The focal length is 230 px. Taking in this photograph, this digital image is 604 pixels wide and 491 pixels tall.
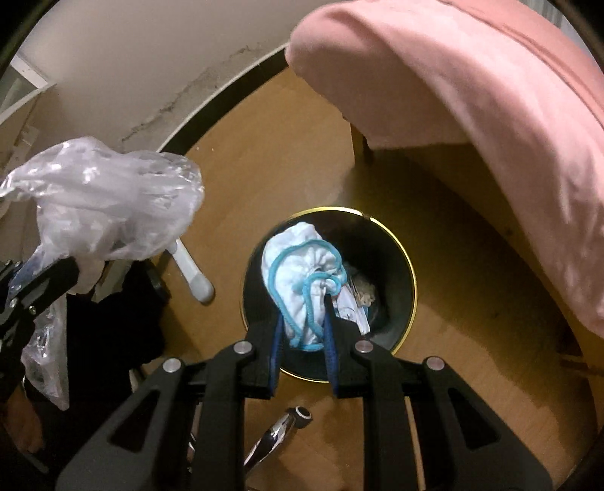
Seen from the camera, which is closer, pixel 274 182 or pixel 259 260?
pixel 259 260

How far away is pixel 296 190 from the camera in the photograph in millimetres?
632

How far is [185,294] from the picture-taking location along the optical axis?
63.7 cm

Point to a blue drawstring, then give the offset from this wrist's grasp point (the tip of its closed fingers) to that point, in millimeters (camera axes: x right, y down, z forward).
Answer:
(272, 277), offset (-17, -21, -9)

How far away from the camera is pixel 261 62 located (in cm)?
72.5

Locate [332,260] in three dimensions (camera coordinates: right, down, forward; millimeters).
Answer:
(16, 7, 129)

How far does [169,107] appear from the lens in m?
0.62

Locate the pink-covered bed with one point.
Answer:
(491, 113)

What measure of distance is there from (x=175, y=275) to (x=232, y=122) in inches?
23.91

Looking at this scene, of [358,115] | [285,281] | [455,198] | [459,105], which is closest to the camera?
[285,281]

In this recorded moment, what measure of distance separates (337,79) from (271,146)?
1.595 ft

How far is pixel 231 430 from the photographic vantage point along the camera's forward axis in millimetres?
43

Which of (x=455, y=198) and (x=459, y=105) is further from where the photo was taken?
(x=455, y=198)

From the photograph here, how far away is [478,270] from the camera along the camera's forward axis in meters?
0.47

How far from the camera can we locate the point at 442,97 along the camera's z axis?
0.16 m

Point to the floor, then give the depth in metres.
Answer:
[242,181], 0.686 metres

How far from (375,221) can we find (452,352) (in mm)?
415

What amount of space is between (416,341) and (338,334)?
491 millimetres

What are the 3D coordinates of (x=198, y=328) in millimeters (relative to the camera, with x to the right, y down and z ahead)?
(-309, 238, 600)

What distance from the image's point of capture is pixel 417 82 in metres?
0.17
